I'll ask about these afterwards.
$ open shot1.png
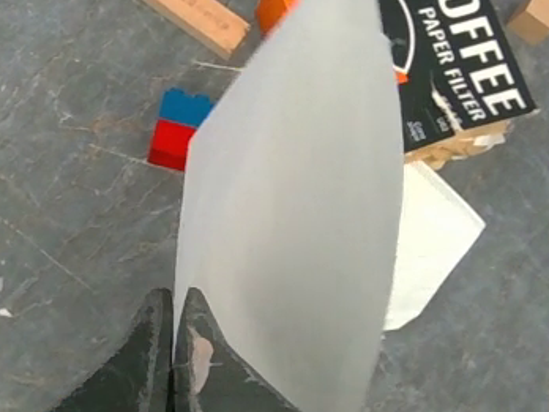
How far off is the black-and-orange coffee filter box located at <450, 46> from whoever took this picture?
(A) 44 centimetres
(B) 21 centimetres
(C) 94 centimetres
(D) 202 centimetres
A
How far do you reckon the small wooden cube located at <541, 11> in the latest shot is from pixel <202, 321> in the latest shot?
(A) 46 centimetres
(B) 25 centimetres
A
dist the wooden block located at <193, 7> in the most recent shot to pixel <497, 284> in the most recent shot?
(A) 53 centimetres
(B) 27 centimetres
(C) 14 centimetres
B
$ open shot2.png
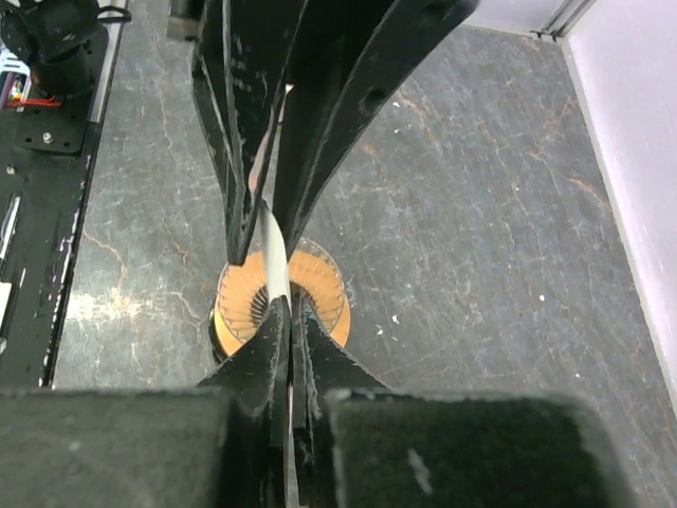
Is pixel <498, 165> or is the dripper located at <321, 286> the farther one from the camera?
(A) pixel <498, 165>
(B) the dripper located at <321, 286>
A
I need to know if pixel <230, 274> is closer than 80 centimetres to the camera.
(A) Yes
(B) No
A
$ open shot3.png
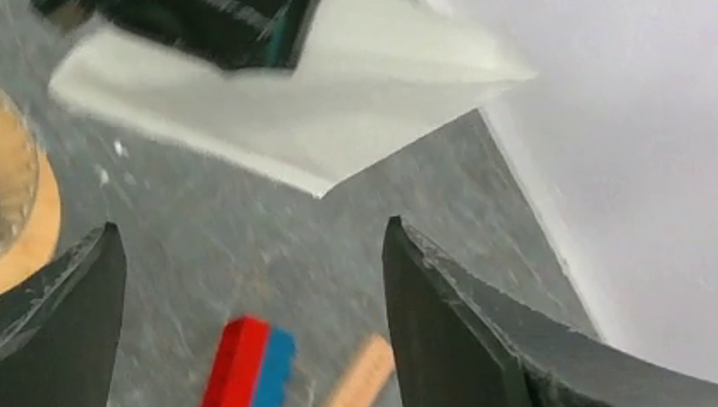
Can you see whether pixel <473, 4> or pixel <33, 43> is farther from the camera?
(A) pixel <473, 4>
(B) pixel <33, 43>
A
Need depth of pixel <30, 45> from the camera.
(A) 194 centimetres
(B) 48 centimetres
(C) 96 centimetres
B
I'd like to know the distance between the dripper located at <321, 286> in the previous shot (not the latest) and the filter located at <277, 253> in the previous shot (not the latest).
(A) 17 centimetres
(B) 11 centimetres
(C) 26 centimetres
C
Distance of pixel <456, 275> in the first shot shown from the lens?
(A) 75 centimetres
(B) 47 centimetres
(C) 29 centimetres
B
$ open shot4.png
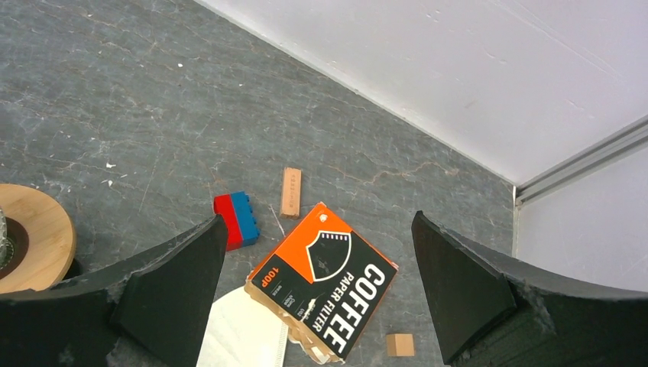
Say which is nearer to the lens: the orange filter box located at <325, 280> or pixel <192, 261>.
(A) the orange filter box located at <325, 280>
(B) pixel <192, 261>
B
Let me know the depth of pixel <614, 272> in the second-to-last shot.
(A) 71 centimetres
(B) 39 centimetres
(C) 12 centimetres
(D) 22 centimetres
A
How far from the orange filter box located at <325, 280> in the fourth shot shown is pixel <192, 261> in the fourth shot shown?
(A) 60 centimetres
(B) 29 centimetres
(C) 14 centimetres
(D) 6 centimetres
B
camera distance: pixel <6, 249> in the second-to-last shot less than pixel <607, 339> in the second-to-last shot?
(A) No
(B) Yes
B
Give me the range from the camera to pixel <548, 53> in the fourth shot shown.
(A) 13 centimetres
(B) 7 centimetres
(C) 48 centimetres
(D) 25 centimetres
C
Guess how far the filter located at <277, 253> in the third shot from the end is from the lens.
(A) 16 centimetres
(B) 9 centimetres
A
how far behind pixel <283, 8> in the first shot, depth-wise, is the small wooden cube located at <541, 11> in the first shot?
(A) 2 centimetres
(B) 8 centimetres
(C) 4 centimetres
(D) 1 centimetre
B
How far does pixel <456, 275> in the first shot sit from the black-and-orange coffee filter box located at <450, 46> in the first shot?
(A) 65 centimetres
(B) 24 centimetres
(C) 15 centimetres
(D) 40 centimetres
C
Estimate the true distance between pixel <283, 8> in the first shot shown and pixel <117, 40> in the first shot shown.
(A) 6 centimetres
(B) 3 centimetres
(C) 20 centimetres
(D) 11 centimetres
D
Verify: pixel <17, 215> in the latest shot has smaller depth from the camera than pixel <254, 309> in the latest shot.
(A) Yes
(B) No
A
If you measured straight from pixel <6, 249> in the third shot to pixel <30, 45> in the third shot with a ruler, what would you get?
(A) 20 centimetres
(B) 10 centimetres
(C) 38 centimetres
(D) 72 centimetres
A
